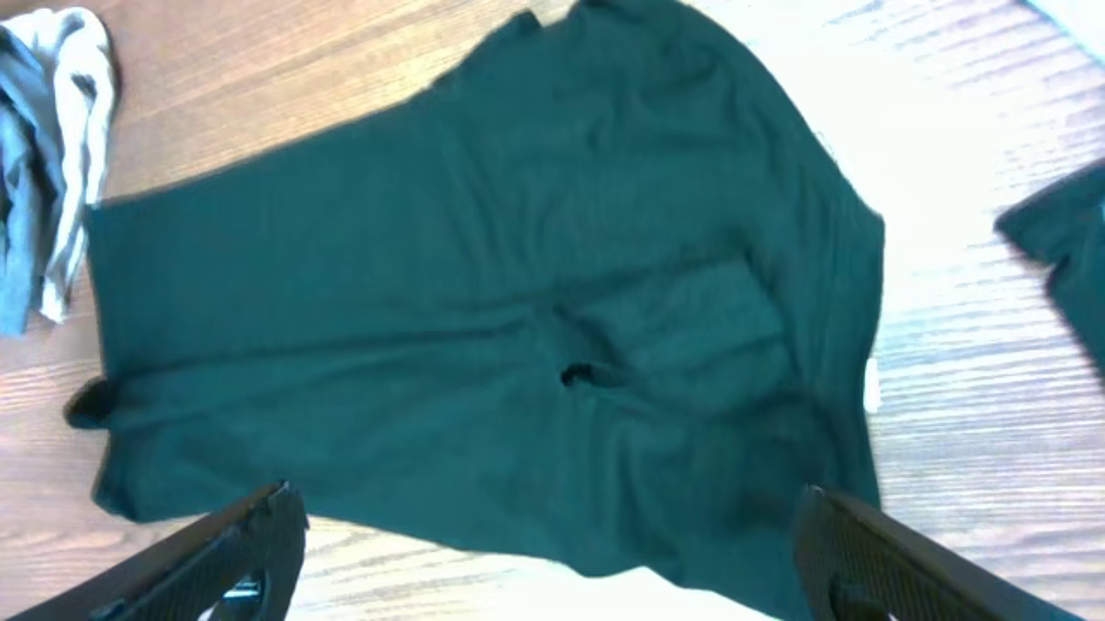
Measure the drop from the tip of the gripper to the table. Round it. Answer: 25cm
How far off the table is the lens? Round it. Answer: 34cm
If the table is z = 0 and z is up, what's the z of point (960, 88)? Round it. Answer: 0cm
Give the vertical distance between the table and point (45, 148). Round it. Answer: 5cm
